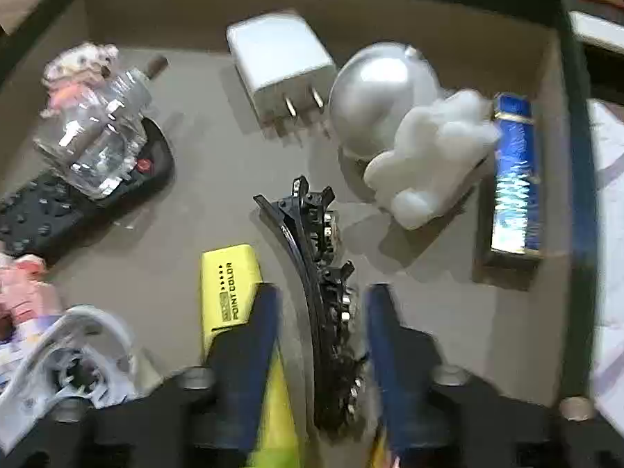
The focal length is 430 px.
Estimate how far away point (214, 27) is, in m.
0.229
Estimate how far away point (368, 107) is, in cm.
15.6
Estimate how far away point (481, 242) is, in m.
0.160
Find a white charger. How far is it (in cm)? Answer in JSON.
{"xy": [286, 70], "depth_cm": 18.4}
